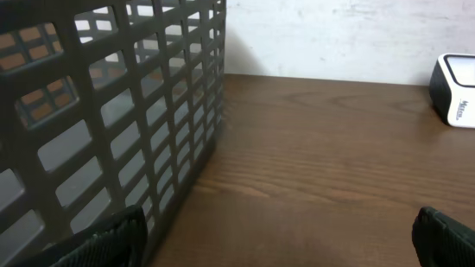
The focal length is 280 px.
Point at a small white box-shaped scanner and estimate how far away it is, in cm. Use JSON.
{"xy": [469, 96], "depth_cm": 43.6}
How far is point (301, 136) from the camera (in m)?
0.427
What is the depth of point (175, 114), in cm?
24.8
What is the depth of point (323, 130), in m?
0.444
